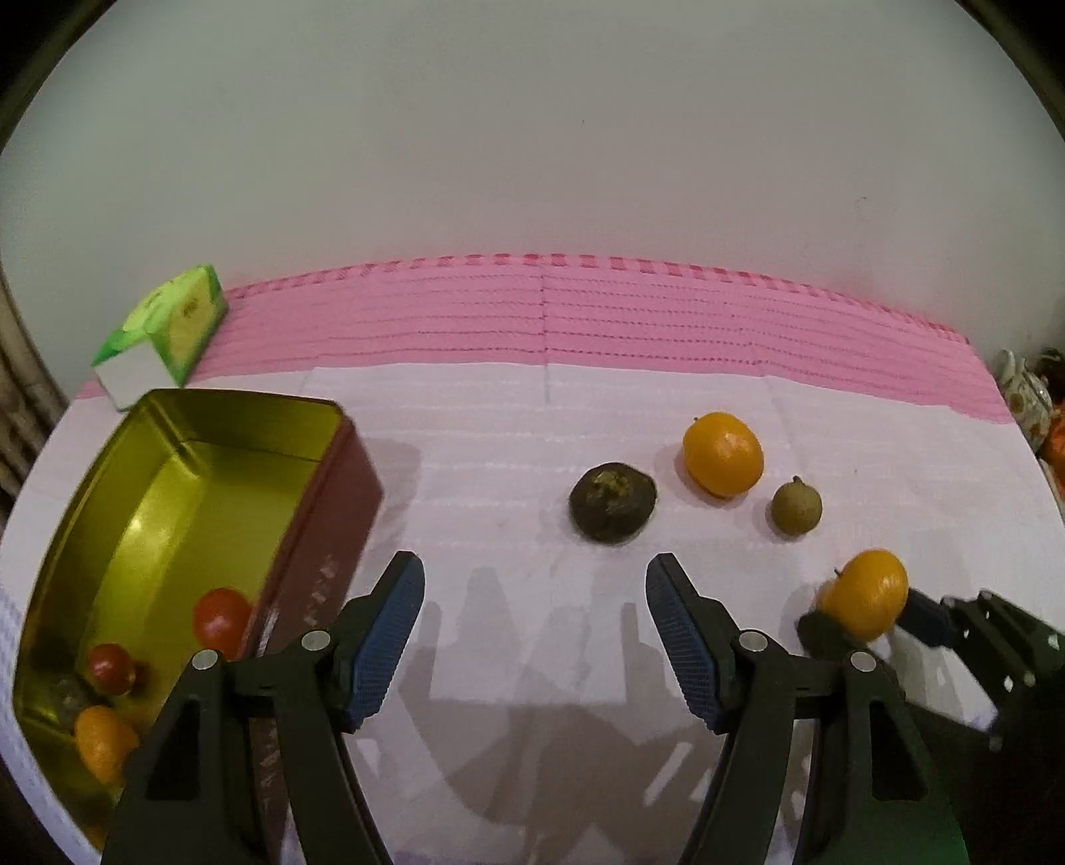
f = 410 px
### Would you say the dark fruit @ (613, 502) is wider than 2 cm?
yes

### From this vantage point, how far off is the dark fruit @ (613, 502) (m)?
approx. 0.157 m

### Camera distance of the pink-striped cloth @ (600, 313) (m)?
approx. 0.279 m

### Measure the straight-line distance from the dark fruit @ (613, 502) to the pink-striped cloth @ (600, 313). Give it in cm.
approx. 17.0 cm

